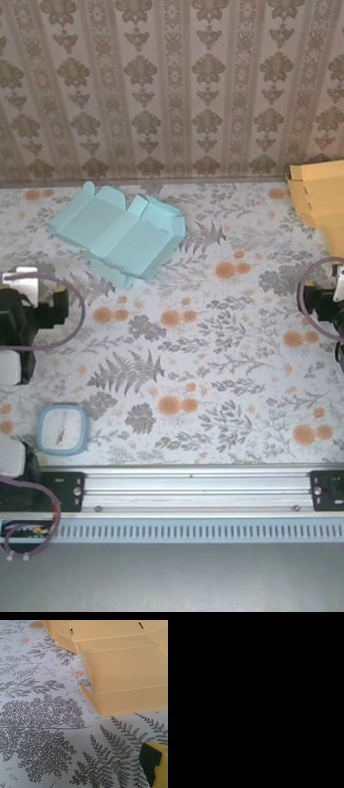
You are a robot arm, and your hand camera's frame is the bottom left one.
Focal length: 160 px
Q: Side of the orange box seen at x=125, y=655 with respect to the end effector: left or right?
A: My answer: right.
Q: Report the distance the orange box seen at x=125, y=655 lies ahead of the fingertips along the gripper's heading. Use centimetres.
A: 19.4 cm ahead.
